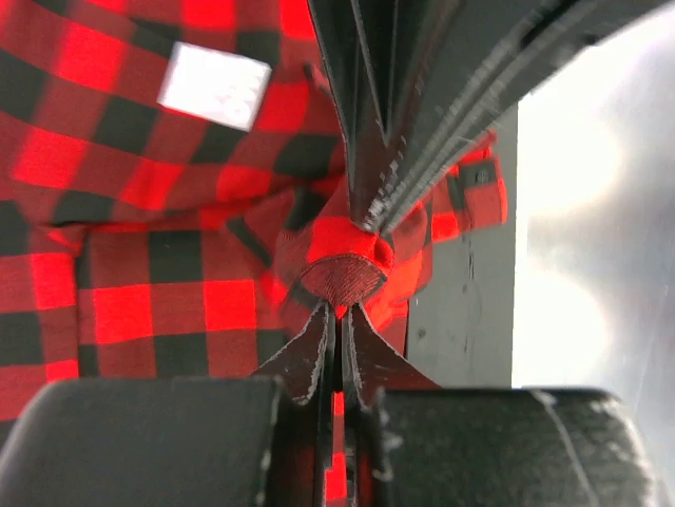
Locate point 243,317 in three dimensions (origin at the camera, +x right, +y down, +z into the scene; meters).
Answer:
(-0.081, 0.051, 0.335)

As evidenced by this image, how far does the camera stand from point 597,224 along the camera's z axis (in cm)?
43.7

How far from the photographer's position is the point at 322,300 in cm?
13.6

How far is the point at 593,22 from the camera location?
0.257 feet

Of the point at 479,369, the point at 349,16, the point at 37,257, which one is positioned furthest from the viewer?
the point at 479,369

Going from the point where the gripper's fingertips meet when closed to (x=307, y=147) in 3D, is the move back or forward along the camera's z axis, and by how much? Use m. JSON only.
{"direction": "forward", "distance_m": 0.145}

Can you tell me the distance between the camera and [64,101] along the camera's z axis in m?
0.286

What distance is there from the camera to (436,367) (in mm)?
390

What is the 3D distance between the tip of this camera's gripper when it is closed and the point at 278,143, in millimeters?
184

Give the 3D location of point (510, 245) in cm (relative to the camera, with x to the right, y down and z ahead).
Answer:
(16.5, -0.9, 40.5)

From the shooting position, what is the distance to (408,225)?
1.059 ft

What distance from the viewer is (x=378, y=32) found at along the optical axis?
103 millimetres

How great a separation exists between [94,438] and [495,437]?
30 millimetres

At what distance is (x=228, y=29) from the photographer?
1.047 feet

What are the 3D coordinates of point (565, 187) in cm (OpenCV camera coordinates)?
(23.0, -7.0, 42.4)

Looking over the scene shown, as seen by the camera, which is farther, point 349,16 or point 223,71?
point 223,71

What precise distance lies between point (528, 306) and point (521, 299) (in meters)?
0.012

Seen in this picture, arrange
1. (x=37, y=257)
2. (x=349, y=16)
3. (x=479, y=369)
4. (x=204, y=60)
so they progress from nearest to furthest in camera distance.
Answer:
(x=349, y=16)
(x=37, y=257)
(x=204, y=60)
(x=479, y=369)

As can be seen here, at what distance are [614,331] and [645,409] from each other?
0.344 feet

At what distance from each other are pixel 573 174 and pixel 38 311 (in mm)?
489

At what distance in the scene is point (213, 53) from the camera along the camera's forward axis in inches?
12.45

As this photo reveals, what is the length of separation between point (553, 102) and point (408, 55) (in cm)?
39.2

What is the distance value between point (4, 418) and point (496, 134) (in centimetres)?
45.5

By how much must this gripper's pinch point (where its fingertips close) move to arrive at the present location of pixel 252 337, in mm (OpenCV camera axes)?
(-73, 49, 189)

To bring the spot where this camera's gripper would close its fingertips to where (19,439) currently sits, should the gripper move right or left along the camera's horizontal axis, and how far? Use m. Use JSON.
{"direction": "left", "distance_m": 0.023}

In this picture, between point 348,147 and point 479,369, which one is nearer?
point 348,147

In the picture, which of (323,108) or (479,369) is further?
(479,369)
